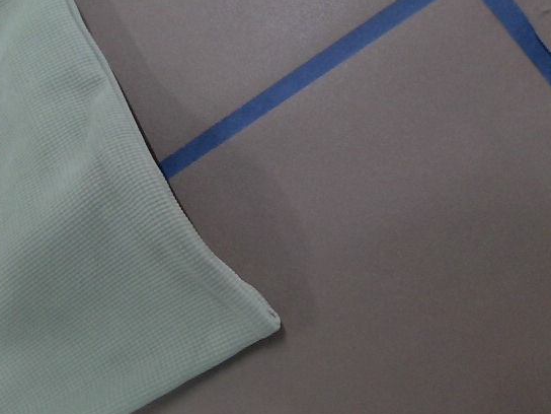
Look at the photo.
| nearer item, point (535, 65) vs point (167, 152) | point (535, 65) |
| point (167, 152) → point (221, 68) length (metres) | 0.05 |
| point (281, 25) rearward offset from point (465, 344) (metres) | 0.03 |
| point (255, 284) camera distance (metres) | 0.21 |
| viewer distance to point (221, 68) (metres) | 0.23 |
| point (517, 350) depth estimate (metres) | 0.19 |
